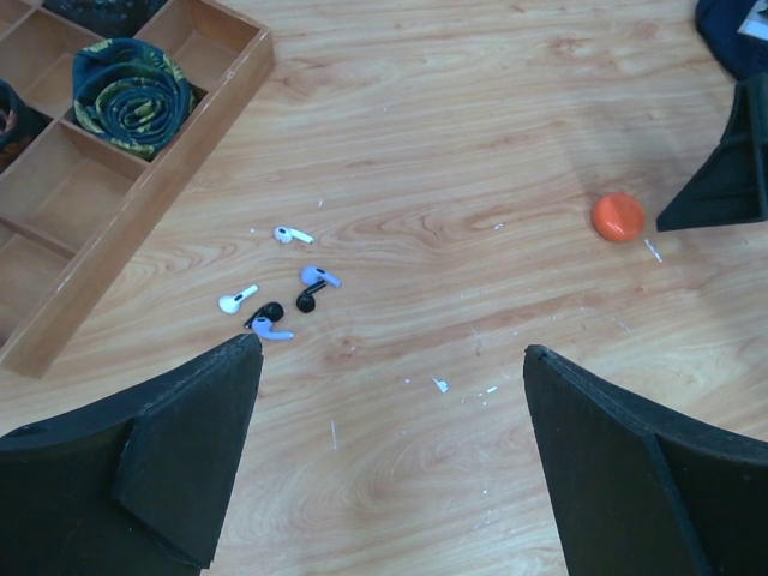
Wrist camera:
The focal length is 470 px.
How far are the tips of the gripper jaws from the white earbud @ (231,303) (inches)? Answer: approx 10.0 inches
